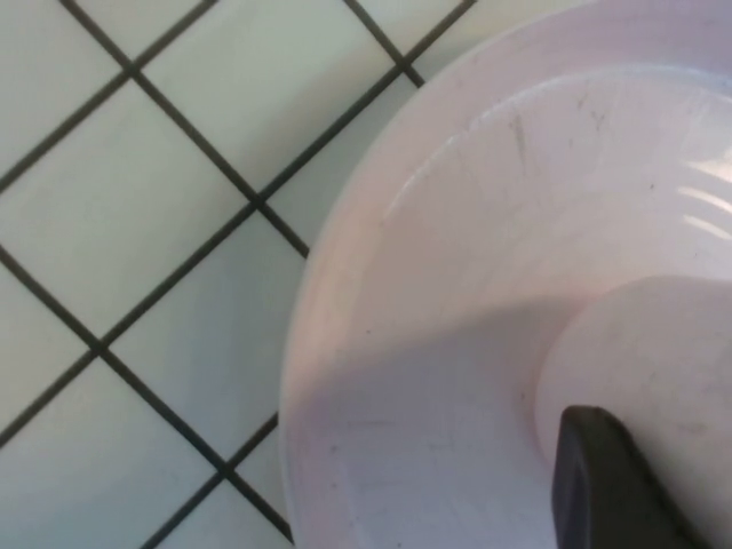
**Give me the depth of the point at (x=241, y=23). Answer in a sentence.**
The point at (x=241, y=23) sits about 17.2 centimetres away.

**how far away is the point at (x=679, y=55) from the camera in this shot
Answer in a sentence.**
It's roughly 17.2 centimetres from the lens.

**How far back from the lens is the point at (x=142, y=77)? Answer in a sentence.**
It's roughly 16.8 centimetres from the lens.

**Where along the depth axis is the plate located at (x=378, y=344), counting from the camera? Tell me briefly.**
Looks like 16.4 centimetres.

**What's the distance from my viewpoint to the point at (x=103, y=340)? Tell me briefly.**
Close to 16.6 centimetres.

**From where this photo was taken, how far away is the point at (x=185, y=140)? Tell me briefly.**
17.0 centimetres or so.

**Depth of the point at (x=92, y=204) from the viewer? Tell me briefly.**
Maybe 16.6 centimetres.

**What's the z-distance of the point at (x=113, y=283) from the camera? Answer in a sentence.**
Its depth is about 16.6 centimetres.

